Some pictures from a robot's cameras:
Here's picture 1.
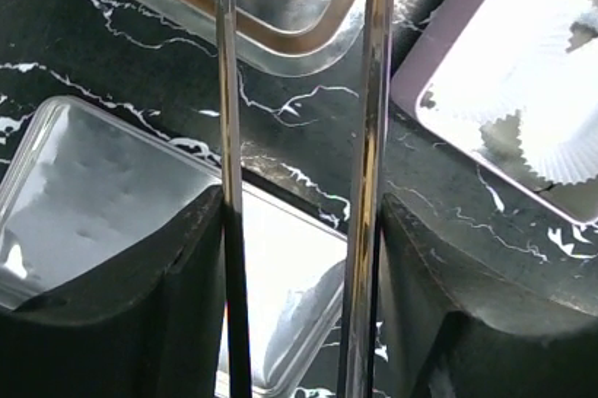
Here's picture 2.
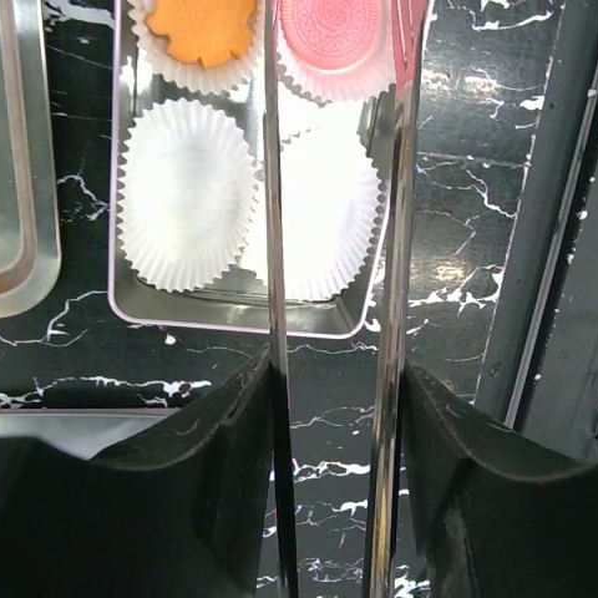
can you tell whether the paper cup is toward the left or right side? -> left
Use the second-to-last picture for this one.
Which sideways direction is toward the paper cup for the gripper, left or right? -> right
